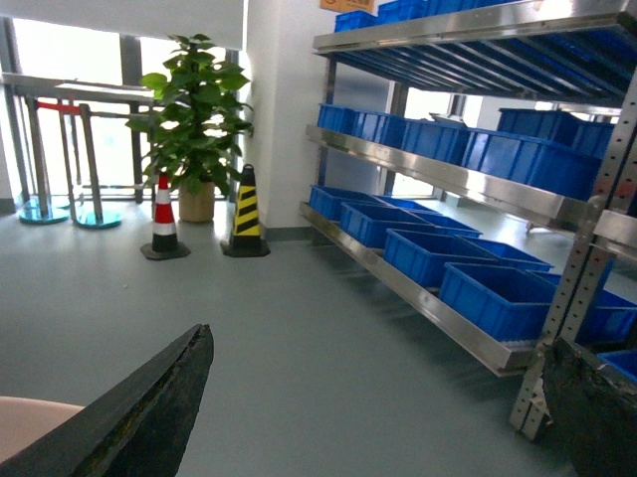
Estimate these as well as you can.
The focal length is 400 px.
what is the distance from camera to pixel [501, 141] minus the distance to pixel [191, 416]
1.34m.
How far into the scene is pixel [524, 199], counting from the camera?
1.32m.
For this photo, is pixel [497, 143] or pixel [177, 412] closer to the camera?
Pixel [177, 412].
Out of pixel [496, 188] and pixel [45, 430], which one is the farther away?
Pixel [496, 188].
